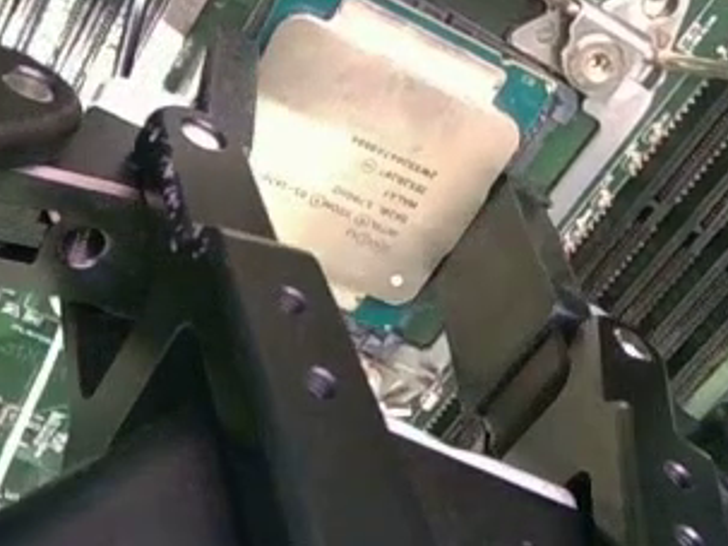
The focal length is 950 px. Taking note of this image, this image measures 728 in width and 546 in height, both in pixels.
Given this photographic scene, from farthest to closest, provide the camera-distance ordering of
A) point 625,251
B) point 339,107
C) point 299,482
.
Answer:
point 625,251 → point 339,107 → point 299,482

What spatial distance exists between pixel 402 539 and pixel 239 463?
0.045 feet

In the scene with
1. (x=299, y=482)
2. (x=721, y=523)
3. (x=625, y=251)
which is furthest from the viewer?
(x=625, y=251)

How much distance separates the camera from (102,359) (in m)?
0.106

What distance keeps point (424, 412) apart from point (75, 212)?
10.3cm

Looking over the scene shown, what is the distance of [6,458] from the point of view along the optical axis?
0.189 metres

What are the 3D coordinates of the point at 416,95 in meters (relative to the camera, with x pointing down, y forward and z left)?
(-0.026, 0.140, -0.008)

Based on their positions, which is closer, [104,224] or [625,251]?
[104,224]

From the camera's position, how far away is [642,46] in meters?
0.148

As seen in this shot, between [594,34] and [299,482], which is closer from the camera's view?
[299,482]

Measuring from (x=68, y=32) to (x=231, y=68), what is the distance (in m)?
0.032

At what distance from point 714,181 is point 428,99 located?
0.059 meters

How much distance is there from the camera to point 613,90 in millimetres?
152

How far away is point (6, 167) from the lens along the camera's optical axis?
0.094 meters

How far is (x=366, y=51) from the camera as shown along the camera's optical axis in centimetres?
13.8

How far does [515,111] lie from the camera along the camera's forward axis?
15.2 cm

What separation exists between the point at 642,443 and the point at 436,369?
0.276ft

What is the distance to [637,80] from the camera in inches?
6.06

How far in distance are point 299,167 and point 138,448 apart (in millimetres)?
76

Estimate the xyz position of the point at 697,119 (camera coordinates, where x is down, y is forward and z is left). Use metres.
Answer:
(-0.026, 0.162, -0.056)

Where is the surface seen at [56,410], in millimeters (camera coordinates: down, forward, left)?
(27, 183, 60)

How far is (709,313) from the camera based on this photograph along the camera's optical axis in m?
0.181

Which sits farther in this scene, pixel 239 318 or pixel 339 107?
pixel 339 107
